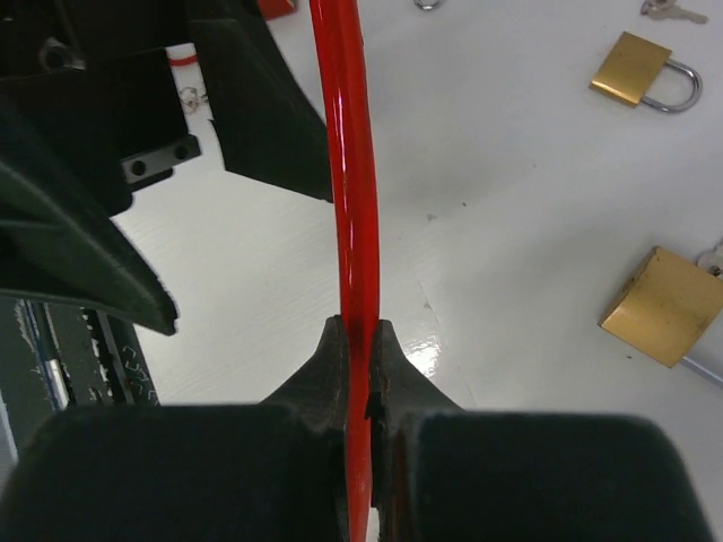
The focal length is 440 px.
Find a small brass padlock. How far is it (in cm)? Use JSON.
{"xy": [636, 61], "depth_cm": 26.5}
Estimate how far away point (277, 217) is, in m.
0.342
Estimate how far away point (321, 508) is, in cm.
5.6
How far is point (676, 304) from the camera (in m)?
0.246
